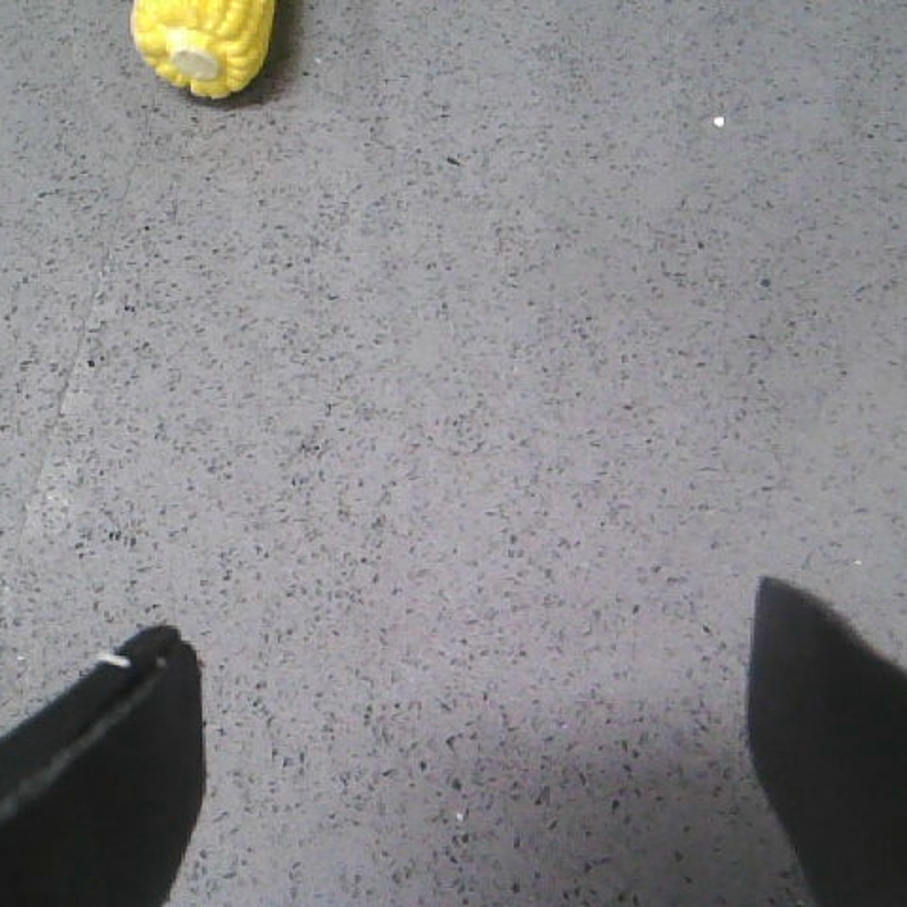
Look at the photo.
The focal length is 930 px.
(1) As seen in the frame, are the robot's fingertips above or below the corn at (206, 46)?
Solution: below
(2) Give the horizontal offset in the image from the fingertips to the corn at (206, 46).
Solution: left 10.1 centimeters
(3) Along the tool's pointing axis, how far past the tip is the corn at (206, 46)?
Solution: 28.0 centimeters
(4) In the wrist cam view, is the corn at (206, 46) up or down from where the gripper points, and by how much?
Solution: up 8.3 centimeters
